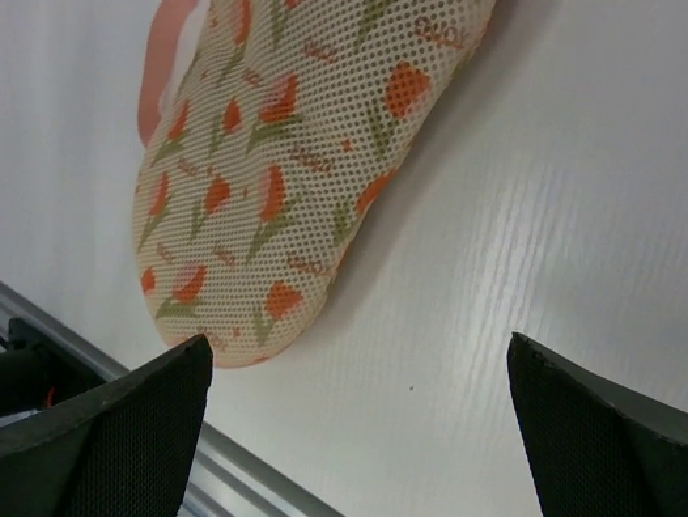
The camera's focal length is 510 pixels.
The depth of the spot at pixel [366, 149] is 21.8 centimetres.
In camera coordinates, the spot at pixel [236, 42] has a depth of 26.9 centimetres.
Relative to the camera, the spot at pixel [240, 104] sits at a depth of 26.5 centimetres.
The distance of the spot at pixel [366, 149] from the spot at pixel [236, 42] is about 10.6 centimetres.
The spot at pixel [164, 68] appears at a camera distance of 38.0 centimetres.
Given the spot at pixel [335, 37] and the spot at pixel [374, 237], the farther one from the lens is the spot at pixel [374, 237].
